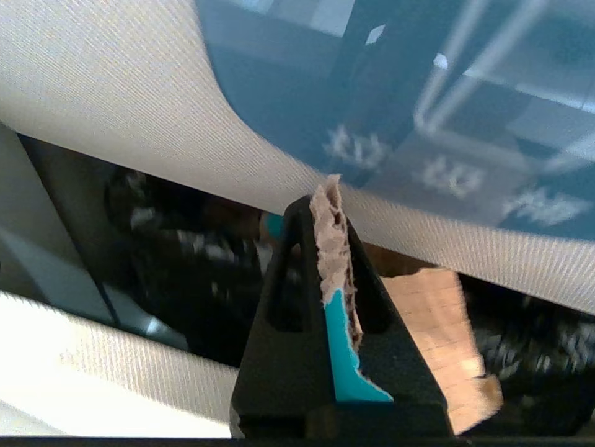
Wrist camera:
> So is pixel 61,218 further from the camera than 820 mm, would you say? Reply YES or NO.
NO.
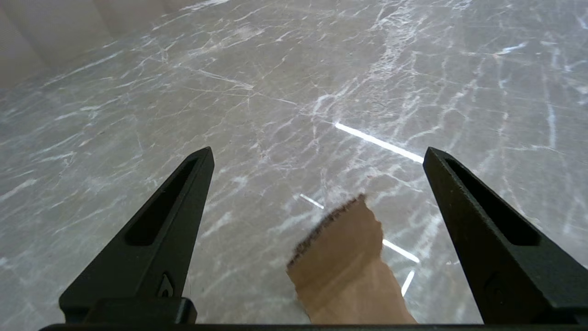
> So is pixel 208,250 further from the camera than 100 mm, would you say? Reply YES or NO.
YES.
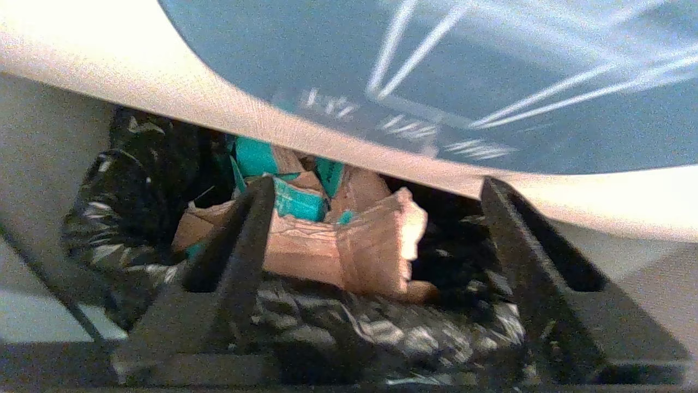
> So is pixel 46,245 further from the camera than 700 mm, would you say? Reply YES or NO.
NO.
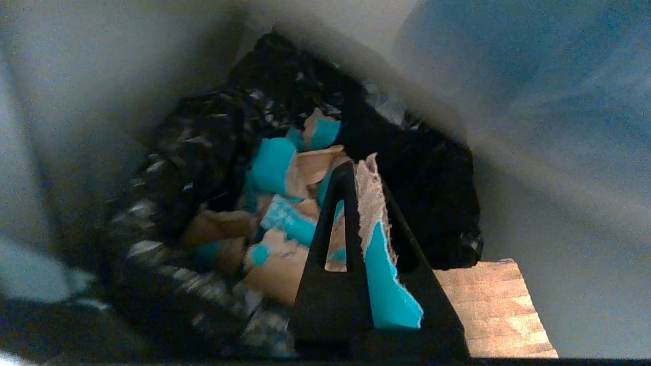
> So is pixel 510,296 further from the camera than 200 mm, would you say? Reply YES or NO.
NO.
